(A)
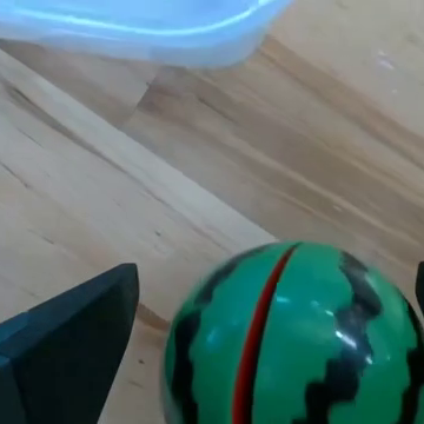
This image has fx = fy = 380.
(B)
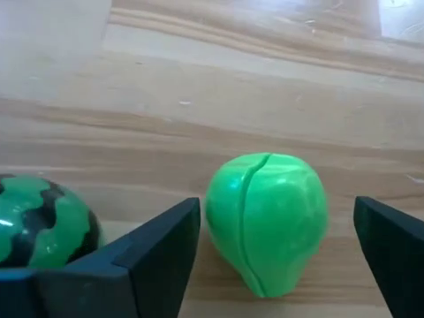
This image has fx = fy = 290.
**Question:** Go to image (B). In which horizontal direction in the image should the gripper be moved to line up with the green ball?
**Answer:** left

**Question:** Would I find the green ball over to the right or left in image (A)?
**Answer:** right

